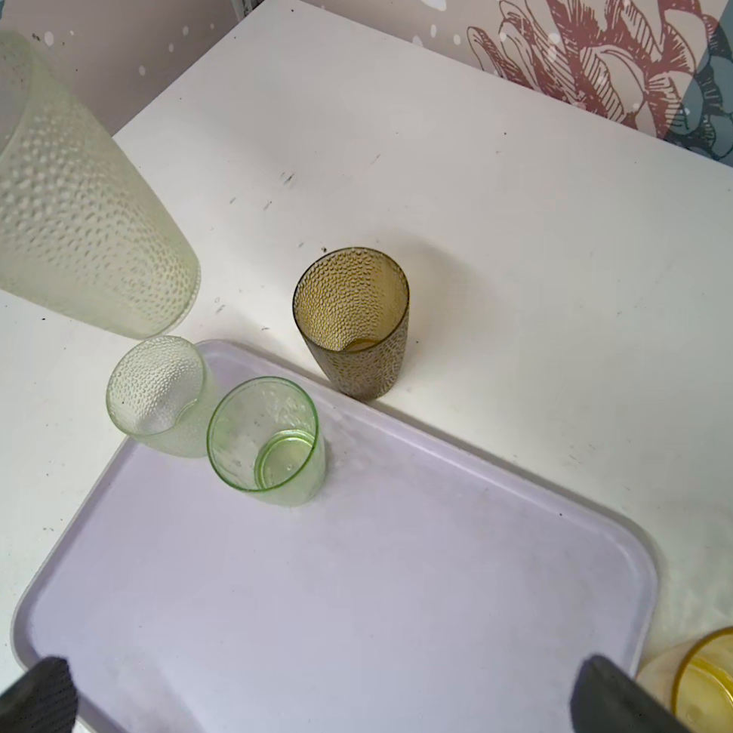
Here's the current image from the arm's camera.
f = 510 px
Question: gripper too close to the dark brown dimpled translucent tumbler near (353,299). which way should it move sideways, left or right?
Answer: Left

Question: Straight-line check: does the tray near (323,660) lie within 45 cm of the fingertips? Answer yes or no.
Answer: Yes

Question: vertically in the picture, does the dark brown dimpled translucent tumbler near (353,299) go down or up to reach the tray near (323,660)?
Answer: Down

